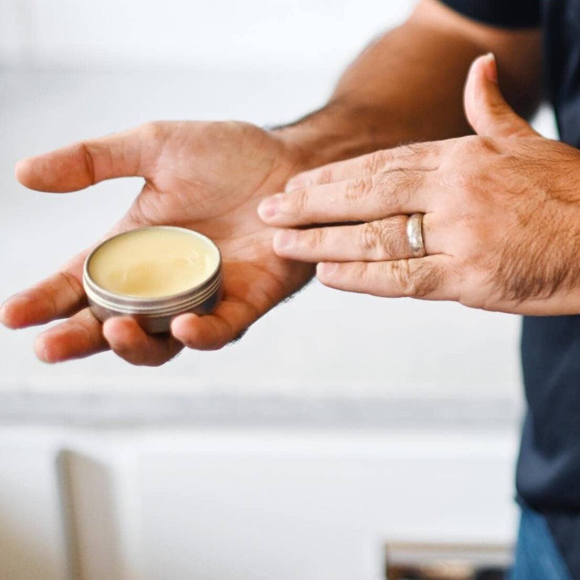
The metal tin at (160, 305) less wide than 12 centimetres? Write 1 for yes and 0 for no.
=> 1
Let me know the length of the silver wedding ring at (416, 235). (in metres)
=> roughly 0.021 metres
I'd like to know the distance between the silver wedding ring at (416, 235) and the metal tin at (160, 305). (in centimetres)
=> roughly 13.0 centimetres
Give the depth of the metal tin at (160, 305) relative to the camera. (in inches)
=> roughly 23.0 inches
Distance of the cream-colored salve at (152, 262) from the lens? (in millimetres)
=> roughly 627 millimetres
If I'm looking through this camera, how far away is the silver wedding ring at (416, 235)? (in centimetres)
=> roughly 58.2 centimetres
